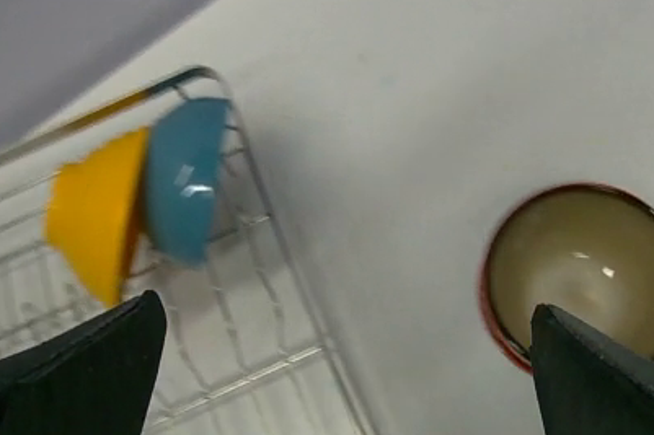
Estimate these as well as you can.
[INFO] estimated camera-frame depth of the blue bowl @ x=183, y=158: 38.1 centimeters.
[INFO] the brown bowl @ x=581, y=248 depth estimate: 39.4 centimeters.
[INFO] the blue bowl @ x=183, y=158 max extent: 9.9 centimeters.
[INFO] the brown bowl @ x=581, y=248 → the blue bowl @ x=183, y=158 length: 24.8 centimeters.
